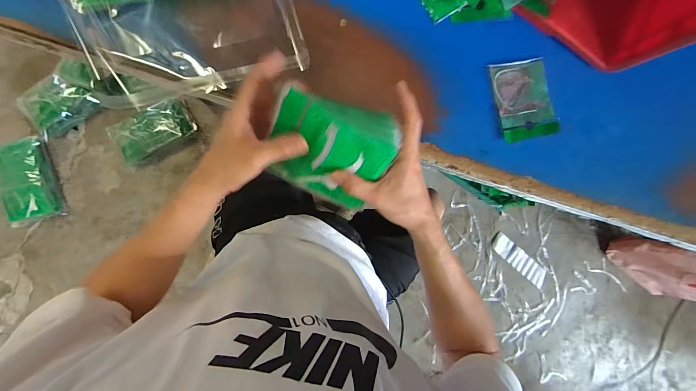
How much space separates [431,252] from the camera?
14.37 inches

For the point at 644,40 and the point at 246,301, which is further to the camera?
the point at 644,40

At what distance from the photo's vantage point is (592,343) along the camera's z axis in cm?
125.7

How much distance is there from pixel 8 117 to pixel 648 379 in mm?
2724

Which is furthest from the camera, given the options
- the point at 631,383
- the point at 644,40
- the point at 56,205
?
the point at 631,383

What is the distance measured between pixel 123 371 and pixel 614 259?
1.837 m

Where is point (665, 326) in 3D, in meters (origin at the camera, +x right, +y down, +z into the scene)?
(1.388, 0.574, 1.280)

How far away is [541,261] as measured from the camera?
1.313 metres

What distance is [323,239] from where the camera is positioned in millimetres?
563

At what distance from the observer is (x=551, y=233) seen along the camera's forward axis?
1.326 metres

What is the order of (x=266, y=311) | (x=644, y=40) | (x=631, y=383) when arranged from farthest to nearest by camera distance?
(x=631, y=383)
(x=644, y=40)
(x=266, y=311)

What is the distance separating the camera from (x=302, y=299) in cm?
37.6

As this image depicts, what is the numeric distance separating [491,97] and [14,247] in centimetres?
156.0

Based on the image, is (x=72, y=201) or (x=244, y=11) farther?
(x=72, y=201)

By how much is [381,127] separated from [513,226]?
1212mm

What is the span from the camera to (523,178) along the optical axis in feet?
1.599

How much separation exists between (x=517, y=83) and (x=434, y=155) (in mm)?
201

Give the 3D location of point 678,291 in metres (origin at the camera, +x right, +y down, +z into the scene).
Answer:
(1.333, 0.386, 1.181)

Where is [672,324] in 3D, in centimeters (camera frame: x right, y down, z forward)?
(140.3, 55.6, 126.5)

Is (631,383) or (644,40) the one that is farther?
(631,383)

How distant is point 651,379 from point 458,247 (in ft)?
3.238

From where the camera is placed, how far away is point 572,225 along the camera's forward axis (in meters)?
1.334

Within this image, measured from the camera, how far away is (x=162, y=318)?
31.3 centimetres
